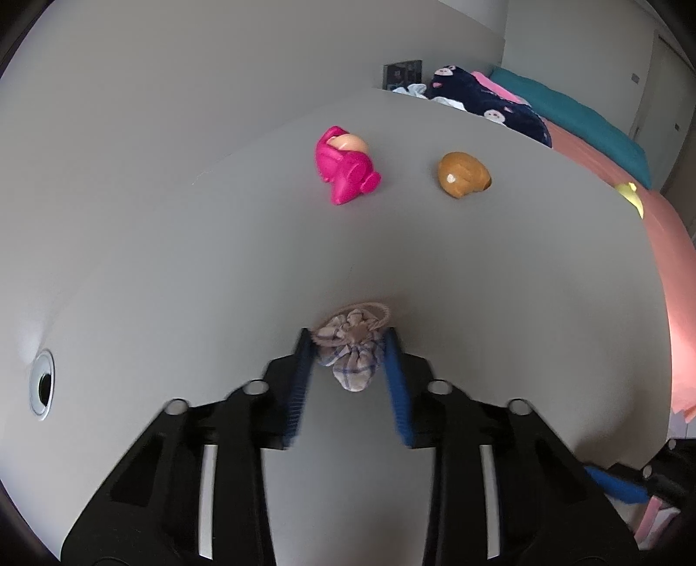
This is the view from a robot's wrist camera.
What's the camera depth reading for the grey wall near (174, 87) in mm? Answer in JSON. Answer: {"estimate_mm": 152}
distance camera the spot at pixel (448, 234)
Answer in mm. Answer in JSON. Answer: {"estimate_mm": 174}
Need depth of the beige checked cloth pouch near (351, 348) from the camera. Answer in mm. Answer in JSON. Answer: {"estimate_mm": 112}
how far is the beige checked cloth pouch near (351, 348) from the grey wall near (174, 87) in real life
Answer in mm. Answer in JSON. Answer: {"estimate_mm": 253}
